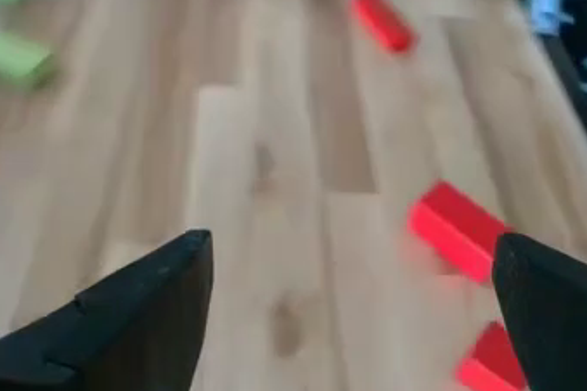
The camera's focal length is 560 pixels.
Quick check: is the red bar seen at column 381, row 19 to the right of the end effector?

Yes

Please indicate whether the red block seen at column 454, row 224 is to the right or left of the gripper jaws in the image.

right

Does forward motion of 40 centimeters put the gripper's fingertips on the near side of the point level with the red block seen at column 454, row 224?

No

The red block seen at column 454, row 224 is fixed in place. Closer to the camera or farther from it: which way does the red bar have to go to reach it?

closer

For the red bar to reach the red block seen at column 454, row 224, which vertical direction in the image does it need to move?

down

